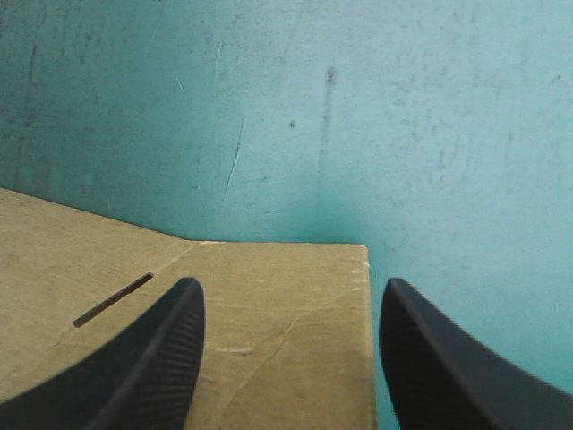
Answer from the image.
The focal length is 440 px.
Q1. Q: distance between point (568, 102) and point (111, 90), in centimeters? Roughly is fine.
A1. About 28 centimeters.

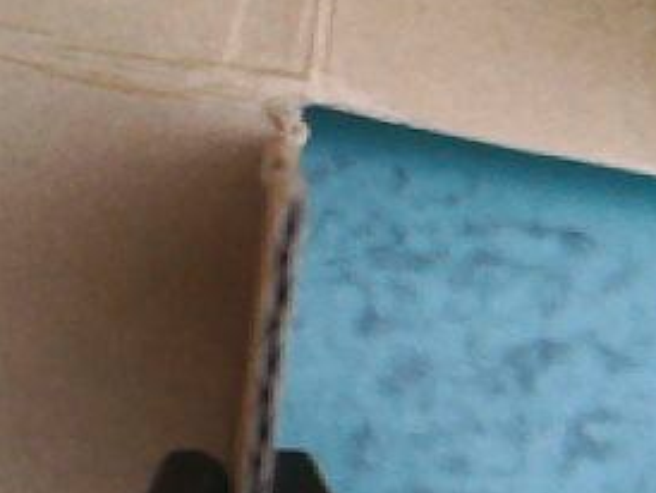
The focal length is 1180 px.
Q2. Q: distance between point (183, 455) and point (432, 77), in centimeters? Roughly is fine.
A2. About 7 centimeters.

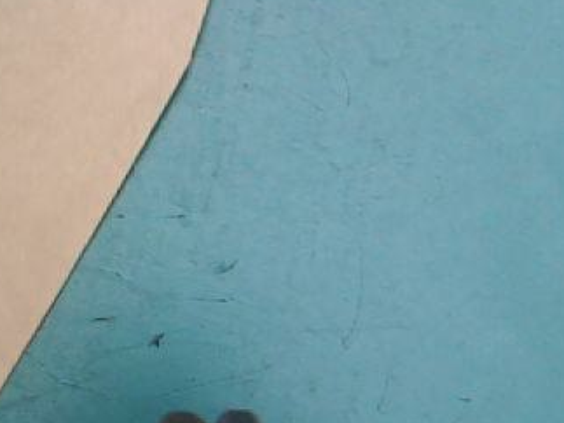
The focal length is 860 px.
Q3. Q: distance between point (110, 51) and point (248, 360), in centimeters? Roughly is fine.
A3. About 11 centimeters.

